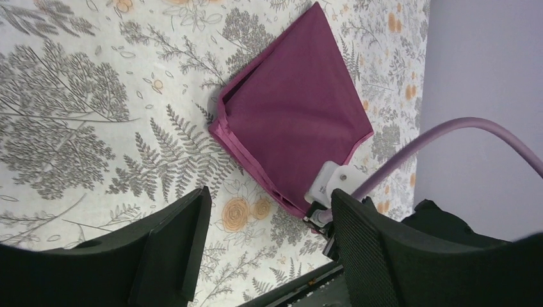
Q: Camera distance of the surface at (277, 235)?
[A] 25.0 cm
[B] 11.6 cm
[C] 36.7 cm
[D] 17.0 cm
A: C
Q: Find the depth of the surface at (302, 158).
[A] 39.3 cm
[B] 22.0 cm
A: A
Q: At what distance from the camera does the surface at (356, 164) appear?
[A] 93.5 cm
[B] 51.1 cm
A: B
